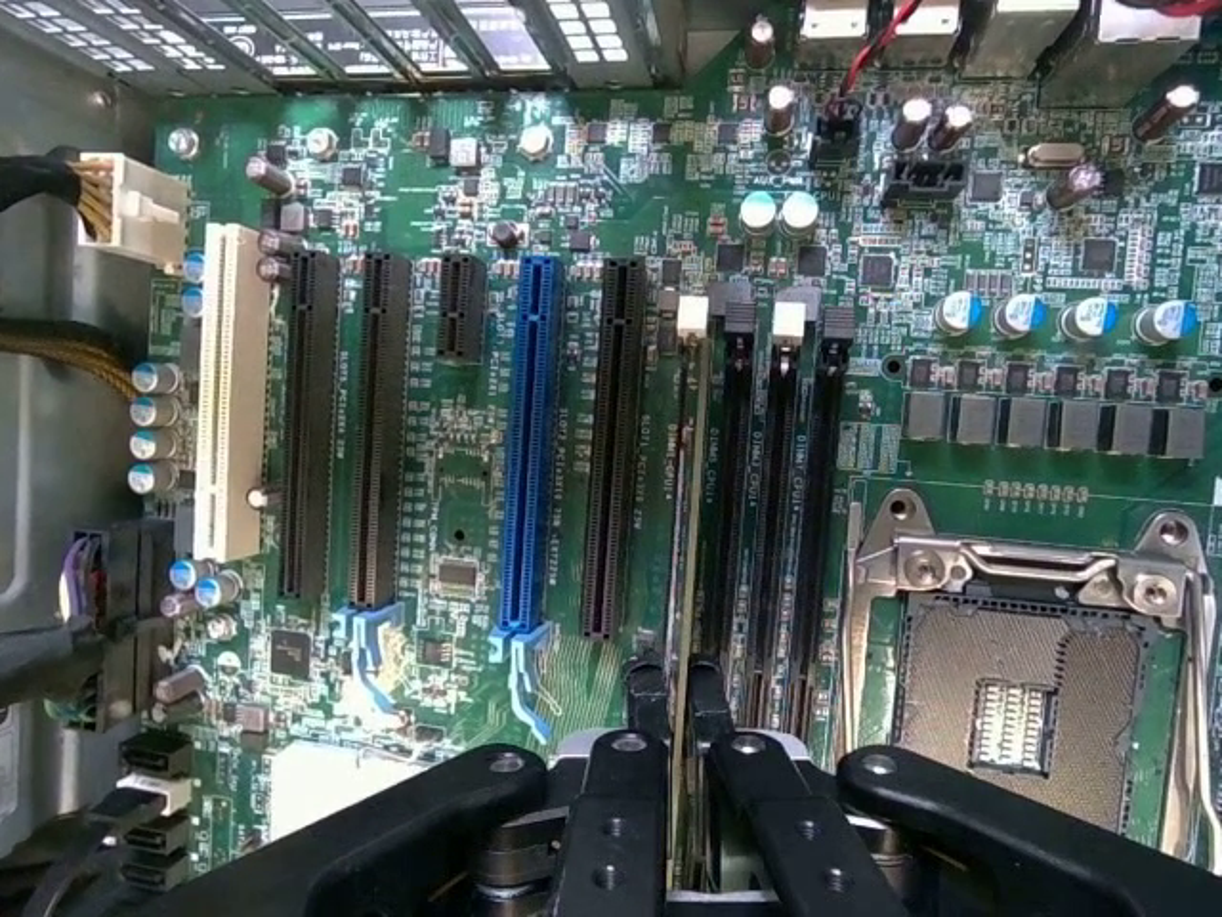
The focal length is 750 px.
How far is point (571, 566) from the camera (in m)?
0.188
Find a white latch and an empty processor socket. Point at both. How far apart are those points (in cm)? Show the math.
White latch: at (692, 318), depth ≈ 16.1 cm
Empty processor socket: at (1024, 700), depth ≈ 16.7 cm
Difference in the image plane ≈ 11.3 cm
Depth difference = 16.7 - 16.1 = 0.6 cm
Distance = sqrt(difference in the image plane^2 + depth difference^2) = sqrt(11.3^2 + 0.6^2) = 11.3 cm
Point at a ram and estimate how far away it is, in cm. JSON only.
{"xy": [680, 499], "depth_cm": 18.0}
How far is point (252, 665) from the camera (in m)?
0.208
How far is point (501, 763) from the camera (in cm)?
10.2
